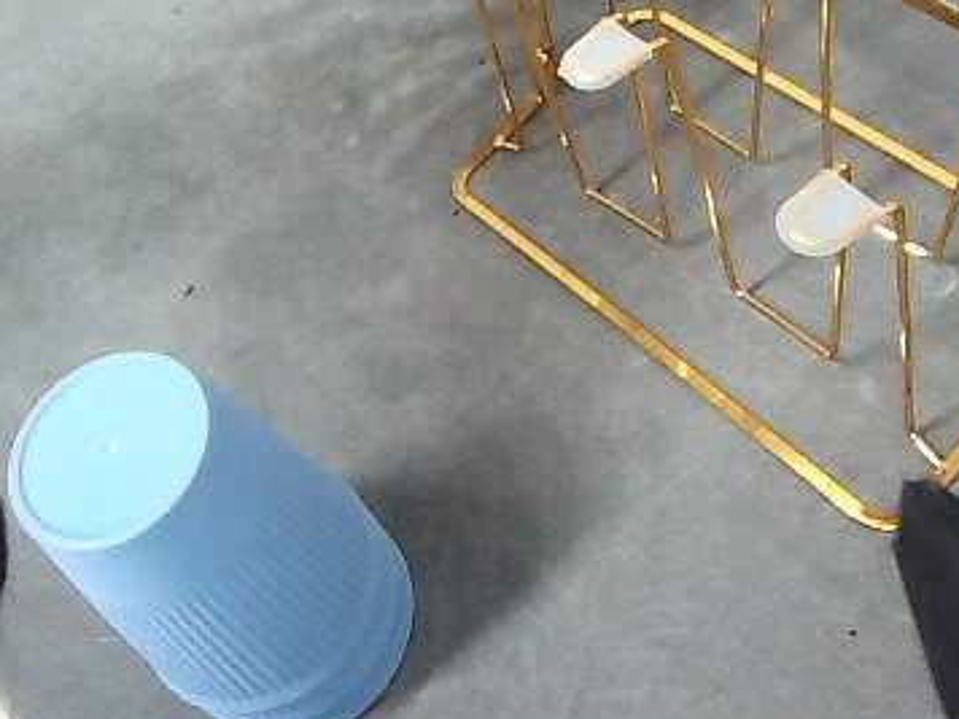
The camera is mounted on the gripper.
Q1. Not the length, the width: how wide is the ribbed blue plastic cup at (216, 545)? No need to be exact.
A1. 3 in

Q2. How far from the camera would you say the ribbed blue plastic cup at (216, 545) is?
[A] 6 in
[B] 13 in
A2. B

